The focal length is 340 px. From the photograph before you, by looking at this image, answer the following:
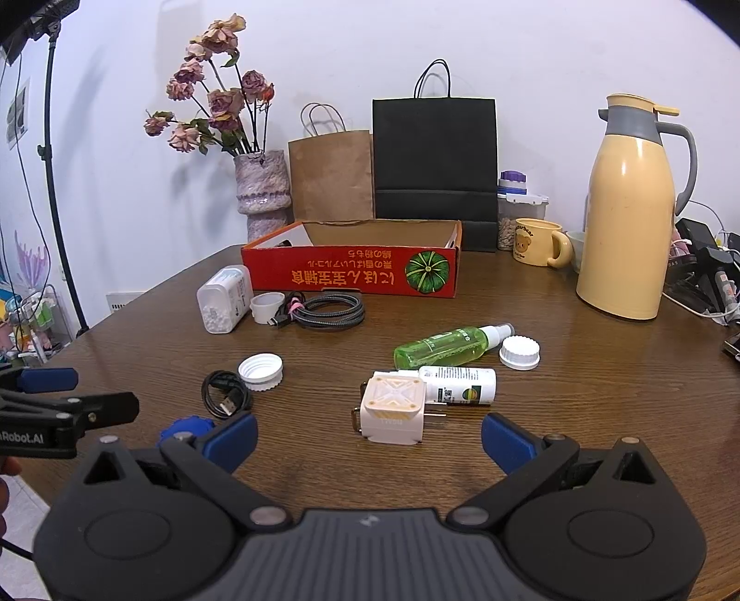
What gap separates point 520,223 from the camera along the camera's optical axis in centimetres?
57.9

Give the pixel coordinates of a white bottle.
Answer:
(457, 386)

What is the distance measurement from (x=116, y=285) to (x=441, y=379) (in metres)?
1.409

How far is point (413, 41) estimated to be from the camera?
576mm

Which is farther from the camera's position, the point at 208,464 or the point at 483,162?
the point at 483,162

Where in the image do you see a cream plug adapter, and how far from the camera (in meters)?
[393,408], 0.220 meters

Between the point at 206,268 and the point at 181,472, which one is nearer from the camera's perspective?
the point at 181,472

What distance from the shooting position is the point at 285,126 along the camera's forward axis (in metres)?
0.736

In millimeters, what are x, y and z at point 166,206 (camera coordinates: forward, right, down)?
(907, -658, -409)

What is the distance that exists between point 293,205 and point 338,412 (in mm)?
660

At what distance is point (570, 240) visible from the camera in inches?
20.51

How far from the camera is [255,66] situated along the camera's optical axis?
66.2 cm

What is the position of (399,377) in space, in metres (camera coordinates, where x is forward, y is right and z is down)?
(0.249, 0.021, 0.032)

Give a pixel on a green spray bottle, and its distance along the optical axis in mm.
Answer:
[451, 345], 295 mm

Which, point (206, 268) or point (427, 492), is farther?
point (206, 268)

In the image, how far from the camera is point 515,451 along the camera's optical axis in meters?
0.100

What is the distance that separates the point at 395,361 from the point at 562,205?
26.52 inches

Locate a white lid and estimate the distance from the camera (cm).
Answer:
(520,352), 30.0 cm

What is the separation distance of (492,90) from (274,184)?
552 mm

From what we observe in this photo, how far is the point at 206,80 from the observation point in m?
0.692

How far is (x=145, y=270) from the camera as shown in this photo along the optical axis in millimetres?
1043
